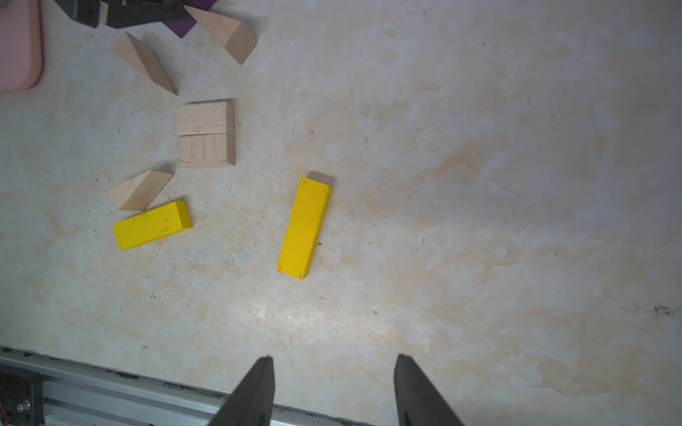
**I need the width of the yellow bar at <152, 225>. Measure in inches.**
roughly 1.2 inches

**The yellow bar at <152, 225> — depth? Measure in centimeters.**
roughly 26.3 centimeters

